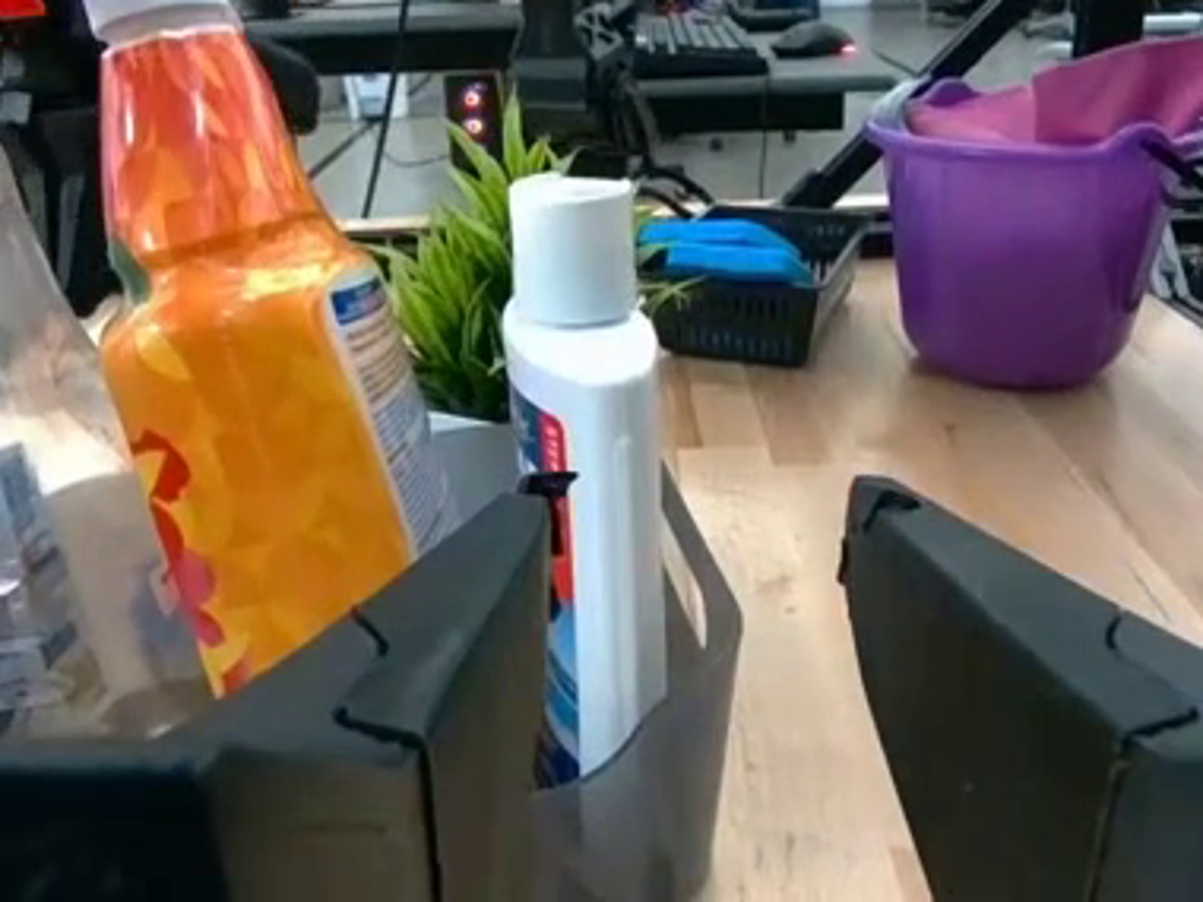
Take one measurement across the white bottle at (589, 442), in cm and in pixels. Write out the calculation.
Actual size ~ 12.9 cm
Opposite edges: (565, 179), (617, 747)
Size in pixels = sqrt((617 - 565)**2 + (747 - 179)**2) = 570 px
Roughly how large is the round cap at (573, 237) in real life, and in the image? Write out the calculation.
Actual size ~ 3.1 cm
Opposite edges: (571, 177), (577, 322)
Size in pixels = sqrt((577 - 571)**2 + (322 - 177)**2) = 145 px
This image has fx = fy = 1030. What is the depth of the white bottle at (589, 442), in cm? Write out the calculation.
Distance from the camera = focal length * actual size / size in pixels = 1030 * 12.9 / 570 = 23.3 cm
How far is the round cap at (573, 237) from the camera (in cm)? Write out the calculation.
Distance from the camera = focal length * actual size / size in pixels = 1030 * 3.1 / 145 = 22.0 cm
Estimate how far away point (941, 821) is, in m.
0.08
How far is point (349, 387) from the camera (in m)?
0.23
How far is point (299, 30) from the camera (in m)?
1.22
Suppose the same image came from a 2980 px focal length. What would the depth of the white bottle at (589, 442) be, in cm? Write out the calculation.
Distance from the camera = focal length * actual size / size in pixels = 2980 * 12.9 / 570 = 67.4 cm
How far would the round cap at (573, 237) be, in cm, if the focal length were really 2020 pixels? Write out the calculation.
Distance from the camera = focal length * actual size / size in pixels = 2020 * 3.1 / 145 = 43.2 cm
